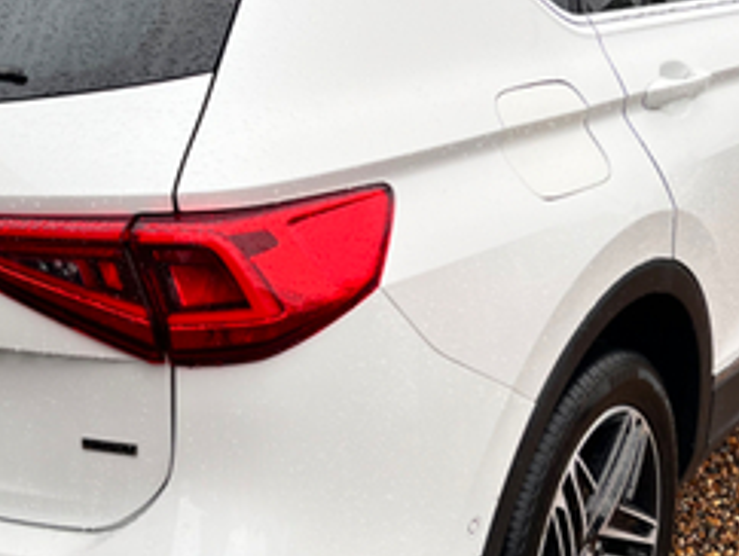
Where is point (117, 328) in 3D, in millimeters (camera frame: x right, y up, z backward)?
(-302, -61, -1604)

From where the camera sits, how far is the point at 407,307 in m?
1.78

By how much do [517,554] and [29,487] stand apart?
0.77 meters

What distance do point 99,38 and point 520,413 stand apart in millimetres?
810

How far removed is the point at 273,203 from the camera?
1637 millimetres

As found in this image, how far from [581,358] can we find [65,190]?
101 centimetres

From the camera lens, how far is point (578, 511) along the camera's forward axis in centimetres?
237

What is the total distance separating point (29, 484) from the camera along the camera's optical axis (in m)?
1.71

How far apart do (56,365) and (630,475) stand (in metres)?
1.25

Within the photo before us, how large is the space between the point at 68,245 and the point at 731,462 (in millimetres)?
2736

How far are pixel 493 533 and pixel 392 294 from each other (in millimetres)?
443

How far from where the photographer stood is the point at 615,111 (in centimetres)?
234

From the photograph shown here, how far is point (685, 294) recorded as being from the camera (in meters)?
2.56

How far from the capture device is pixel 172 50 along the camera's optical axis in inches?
66.2

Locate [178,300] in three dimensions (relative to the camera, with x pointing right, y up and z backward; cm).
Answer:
(-23, -3, -159)

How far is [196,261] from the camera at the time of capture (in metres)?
1.59

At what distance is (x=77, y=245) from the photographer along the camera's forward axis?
1590 mm

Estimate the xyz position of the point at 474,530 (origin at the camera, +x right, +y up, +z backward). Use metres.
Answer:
(0.15, -0.36, -1.93)
